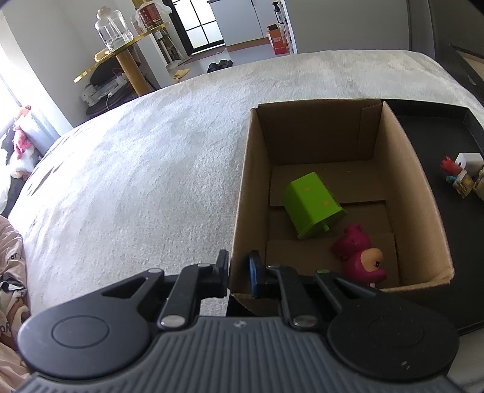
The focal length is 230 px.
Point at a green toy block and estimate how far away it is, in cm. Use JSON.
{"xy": [311, 202], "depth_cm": 18.0}
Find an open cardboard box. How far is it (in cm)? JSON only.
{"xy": [402, 169], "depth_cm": 15.5}
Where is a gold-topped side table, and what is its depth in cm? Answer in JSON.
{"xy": [120, 57], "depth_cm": 76.2}
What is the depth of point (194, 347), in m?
0.047
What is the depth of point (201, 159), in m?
0.351
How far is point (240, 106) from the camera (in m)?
0.432
